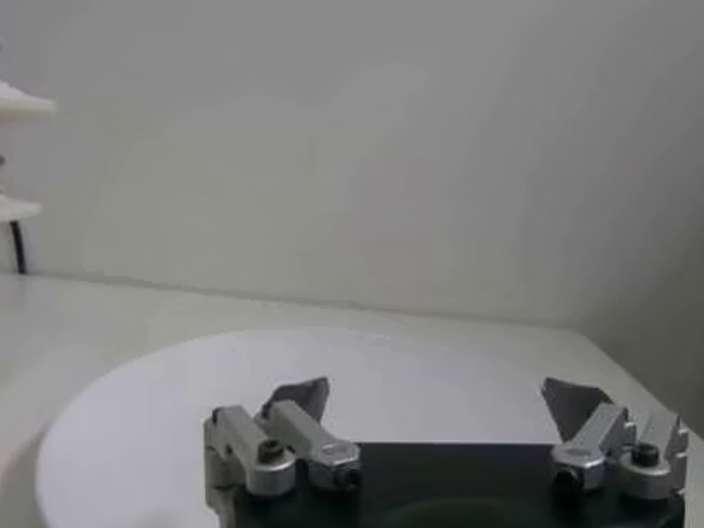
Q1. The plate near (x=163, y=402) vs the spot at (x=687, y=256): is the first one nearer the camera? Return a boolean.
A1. True

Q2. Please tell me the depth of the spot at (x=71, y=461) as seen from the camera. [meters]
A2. 0.296 m.

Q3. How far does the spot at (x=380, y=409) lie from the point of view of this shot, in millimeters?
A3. 415 mm.

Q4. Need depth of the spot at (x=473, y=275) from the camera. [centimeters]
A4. 65.5 cm.

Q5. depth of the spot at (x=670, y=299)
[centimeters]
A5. 66.4 cm.

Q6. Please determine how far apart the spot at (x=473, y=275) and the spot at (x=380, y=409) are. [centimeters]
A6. 28.5 cm.

